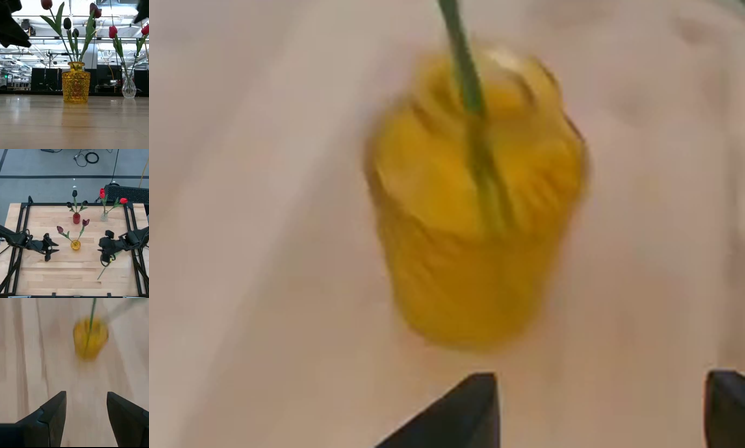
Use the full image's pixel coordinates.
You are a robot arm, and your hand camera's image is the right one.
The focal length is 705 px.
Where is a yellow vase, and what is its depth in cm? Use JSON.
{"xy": [470, 199], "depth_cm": 20.4}
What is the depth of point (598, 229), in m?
0.313
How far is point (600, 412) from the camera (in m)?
0.260
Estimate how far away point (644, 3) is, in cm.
42.5
